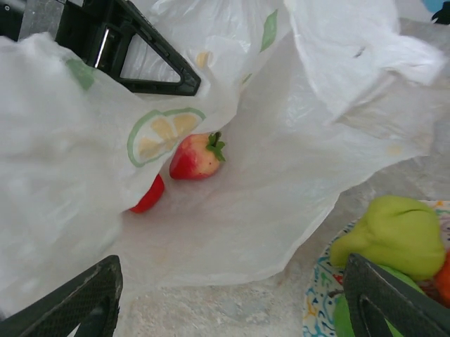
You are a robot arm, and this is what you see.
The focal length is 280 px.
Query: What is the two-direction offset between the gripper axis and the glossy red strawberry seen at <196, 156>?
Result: left by 43 millimeters / down by 60 millimeters
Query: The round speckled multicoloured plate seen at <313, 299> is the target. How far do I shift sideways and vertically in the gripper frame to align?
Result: right by 75 millimeters / down by 142 millimeters
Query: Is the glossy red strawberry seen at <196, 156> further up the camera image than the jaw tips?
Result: yep
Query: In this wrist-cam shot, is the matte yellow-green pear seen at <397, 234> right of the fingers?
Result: yep
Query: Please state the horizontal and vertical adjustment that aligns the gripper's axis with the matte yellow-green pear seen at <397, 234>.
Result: right by 127 millimeters / down by 64 millimeters
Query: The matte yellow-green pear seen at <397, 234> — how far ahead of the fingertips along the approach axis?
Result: 96 millimeters
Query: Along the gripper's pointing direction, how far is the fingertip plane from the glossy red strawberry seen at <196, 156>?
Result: 236 millimeters
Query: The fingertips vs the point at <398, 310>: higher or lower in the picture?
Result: higher
